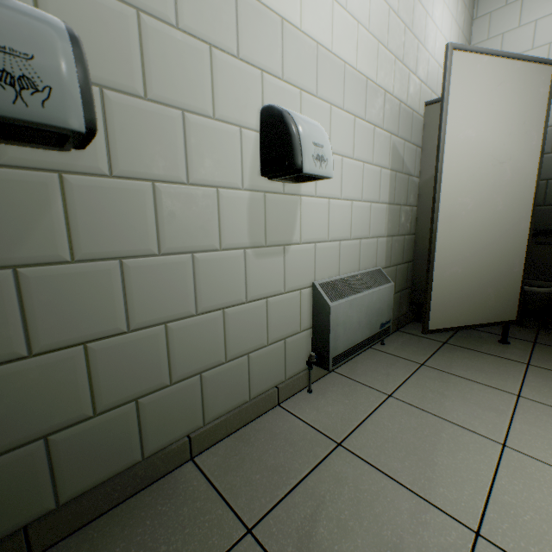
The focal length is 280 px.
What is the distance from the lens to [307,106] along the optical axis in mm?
1395

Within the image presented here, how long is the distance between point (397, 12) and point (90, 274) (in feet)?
8.20

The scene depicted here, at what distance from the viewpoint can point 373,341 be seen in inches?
74.3

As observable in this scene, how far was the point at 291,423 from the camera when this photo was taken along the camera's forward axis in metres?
1.35

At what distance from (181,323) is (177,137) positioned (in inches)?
26.5

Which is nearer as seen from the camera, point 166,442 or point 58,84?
point 58,84

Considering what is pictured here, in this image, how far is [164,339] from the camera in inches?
40.2

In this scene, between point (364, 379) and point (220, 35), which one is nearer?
point (220, 35)

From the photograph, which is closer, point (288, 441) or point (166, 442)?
point (166, 442)

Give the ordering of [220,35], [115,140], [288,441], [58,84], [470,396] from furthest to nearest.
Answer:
[470,396]
[288,441]
[220,35]
[115,140]
[58,84]

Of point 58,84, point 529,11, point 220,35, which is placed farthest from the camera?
point 529,11

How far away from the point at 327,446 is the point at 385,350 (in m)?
1.11

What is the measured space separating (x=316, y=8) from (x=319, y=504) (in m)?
2.15

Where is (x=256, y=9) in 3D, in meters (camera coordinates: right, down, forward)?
(-0.08, -1.09, 1.12)

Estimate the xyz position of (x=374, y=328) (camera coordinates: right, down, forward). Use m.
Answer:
(0.67, 0.36, 1.88)

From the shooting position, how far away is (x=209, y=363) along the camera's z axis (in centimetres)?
117

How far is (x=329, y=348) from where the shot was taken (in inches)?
60.1

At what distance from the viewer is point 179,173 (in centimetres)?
99

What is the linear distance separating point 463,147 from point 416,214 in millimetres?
850

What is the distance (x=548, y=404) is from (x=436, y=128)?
6.95ft

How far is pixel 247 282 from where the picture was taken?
126 cm

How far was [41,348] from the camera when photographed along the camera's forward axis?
0.78m

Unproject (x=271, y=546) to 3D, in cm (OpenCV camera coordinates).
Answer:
(-1, 81, 83)
